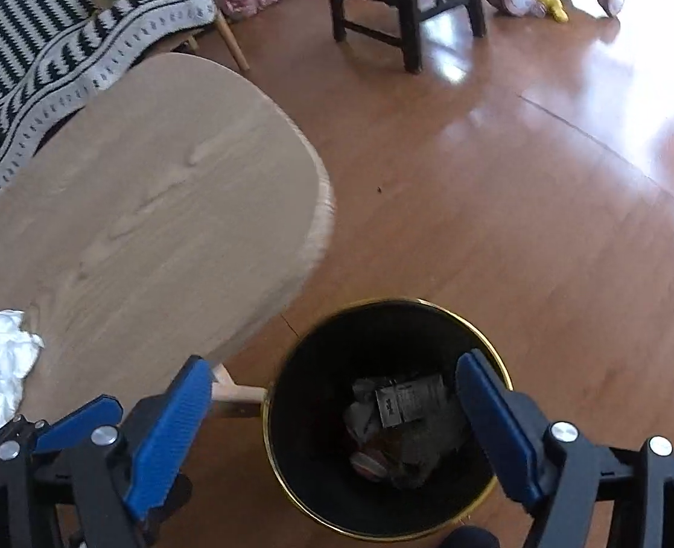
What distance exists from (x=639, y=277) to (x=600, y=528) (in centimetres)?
47.9

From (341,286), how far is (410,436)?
0.315 m

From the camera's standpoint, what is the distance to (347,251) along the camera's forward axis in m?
0.736

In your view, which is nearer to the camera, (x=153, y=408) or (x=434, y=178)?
(x=153, y=408)

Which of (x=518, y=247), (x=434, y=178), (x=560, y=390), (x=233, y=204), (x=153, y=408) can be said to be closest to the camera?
(x=153, y=408)

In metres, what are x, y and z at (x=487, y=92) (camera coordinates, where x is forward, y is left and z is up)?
(0.865, -0.413, 0.494)

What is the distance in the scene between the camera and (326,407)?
1.657ft

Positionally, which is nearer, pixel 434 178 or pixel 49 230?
pixel 49 230

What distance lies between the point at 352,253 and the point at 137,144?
0.479m

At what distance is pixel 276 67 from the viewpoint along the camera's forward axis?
3.834 ft

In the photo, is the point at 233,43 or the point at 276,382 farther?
the point at 233,43

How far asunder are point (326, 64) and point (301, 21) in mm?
481

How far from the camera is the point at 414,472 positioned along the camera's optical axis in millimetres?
471

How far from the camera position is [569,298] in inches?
22.95

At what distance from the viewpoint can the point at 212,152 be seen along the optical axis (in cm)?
27.8

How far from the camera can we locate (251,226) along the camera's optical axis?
23.0 cm

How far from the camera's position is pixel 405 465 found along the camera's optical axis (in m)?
0.476

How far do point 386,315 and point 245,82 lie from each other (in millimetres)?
284

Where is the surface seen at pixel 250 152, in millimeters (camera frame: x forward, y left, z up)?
(265, 65, 91)

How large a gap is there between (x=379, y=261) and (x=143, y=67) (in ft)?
1.790

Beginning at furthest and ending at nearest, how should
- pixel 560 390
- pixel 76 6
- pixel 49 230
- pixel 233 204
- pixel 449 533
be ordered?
pixel 76 6 → pixel 560 390 → pixel 449 533 → pixel 49 230 → pixel 233 204

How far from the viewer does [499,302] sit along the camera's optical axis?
2.026ft

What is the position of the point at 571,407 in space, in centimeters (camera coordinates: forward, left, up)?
(50.2, -39.2, -22.6)
